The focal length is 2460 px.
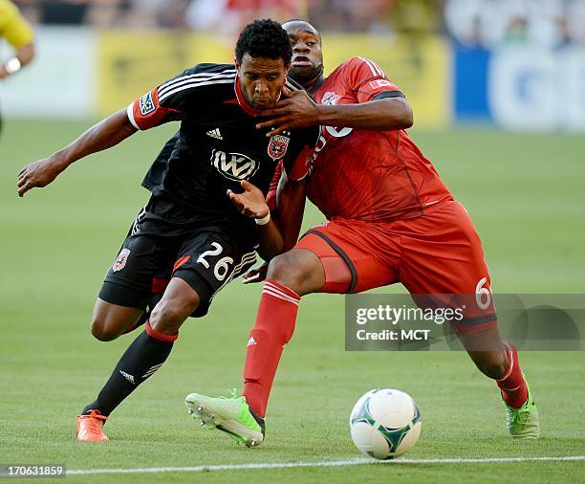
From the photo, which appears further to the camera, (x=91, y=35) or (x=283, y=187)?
(x=91, y=35)

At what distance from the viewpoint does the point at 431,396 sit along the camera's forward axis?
669 inches

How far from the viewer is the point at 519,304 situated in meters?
23.4

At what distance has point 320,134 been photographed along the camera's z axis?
14.3 metres

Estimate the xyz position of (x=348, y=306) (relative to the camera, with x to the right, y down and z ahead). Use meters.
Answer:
(0.47, 0.54, 20.56)

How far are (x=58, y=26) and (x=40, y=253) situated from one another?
33683 mm

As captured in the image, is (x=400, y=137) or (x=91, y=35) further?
(x=91, y=35)

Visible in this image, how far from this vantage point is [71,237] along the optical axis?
113 feet

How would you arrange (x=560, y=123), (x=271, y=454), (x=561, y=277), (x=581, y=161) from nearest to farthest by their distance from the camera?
1. (x=271, y=454)
2. (x=561, y=277)
3. (x=581, y=161)
4. (x=560, y=123)

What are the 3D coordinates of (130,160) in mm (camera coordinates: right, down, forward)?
(-3640, -1836, 55250)

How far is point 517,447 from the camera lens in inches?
532

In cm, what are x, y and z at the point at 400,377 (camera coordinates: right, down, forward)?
(81, 102, 1852)

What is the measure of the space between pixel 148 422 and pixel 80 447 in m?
1.94

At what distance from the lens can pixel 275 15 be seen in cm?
5766

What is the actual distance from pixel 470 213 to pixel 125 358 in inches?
1031

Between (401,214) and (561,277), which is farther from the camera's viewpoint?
(561,277)

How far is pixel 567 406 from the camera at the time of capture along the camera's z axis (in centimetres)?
1636

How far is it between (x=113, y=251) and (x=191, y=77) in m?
18.5

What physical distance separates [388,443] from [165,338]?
1.77 m

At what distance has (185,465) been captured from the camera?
38.8 ft

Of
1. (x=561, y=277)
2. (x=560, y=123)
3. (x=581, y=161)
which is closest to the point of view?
(x=561, y=277)

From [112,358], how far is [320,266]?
666 centimetres

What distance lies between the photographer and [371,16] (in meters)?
69.7
